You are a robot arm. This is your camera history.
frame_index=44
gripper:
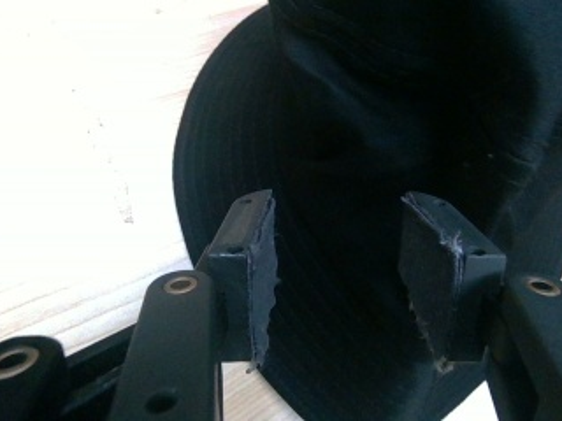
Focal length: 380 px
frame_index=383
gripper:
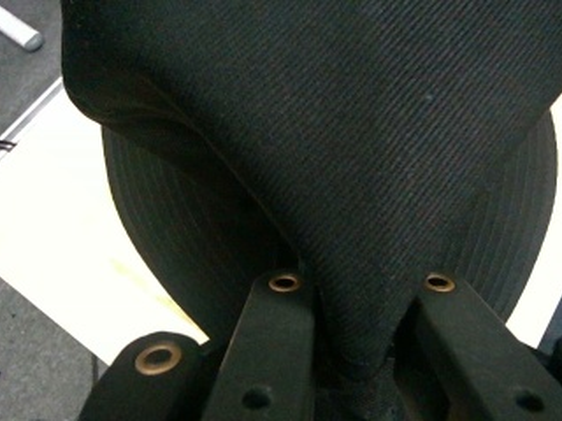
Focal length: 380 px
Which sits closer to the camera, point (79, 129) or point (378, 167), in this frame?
point (378, 167)
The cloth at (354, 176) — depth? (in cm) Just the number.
6.5
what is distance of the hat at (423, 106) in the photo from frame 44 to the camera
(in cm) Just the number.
11.7
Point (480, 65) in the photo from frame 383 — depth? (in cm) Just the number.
6.2
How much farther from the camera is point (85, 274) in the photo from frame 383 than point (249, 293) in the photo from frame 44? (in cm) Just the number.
34.5
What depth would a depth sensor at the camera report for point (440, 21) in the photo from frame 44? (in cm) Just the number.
9.9
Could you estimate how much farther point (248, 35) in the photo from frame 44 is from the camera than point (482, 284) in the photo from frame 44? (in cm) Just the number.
18.3
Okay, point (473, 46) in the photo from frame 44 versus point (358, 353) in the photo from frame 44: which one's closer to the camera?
point (473, 46) in the photo from frame 44
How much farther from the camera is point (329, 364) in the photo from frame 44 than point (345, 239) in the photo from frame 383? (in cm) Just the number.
12.0
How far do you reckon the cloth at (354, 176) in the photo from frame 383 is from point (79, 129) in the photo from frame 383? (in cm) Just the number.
49.6
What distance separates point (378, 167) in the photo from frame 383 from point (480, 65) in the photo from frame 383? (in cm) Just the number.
2.4
